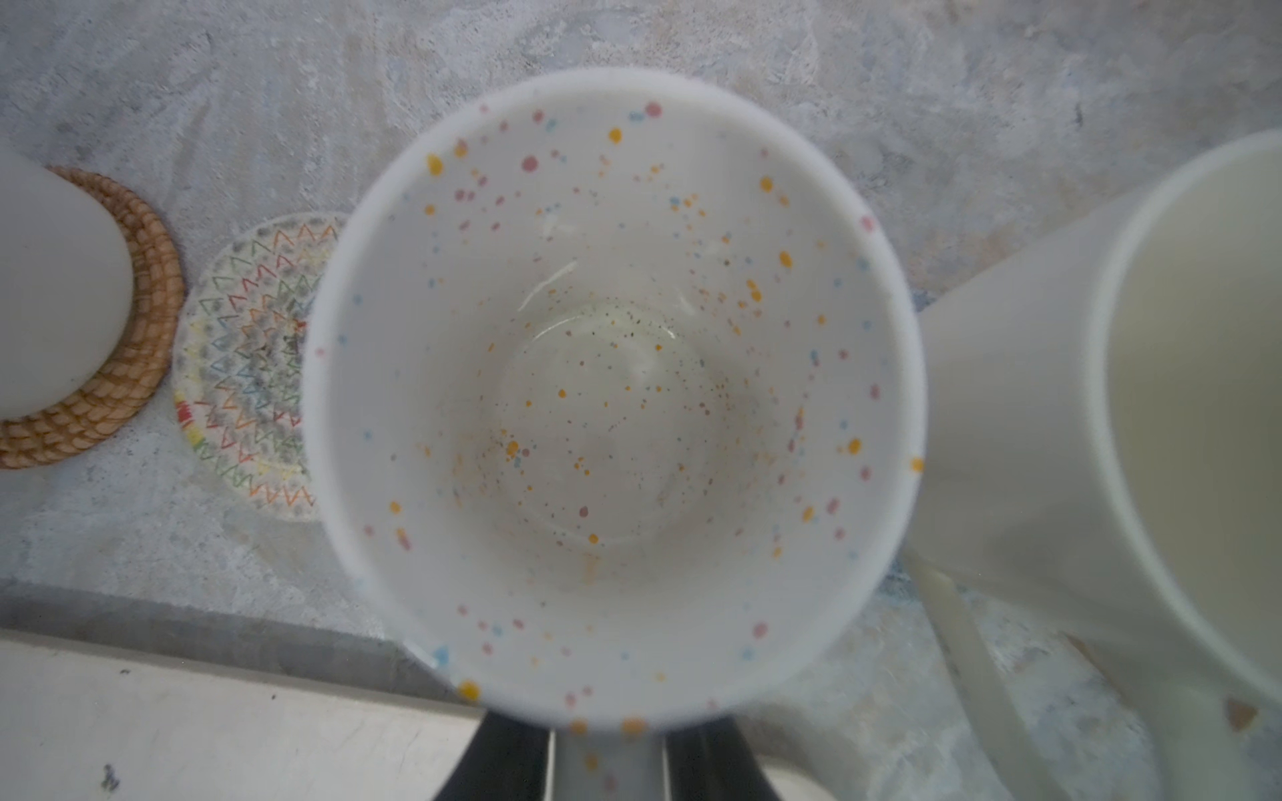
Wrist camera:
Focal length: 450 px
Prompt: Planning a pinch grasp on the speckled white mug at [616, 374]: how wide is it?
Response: 87 millimeters

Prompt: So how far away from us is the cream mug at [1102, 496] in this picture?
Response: 61 millimeters

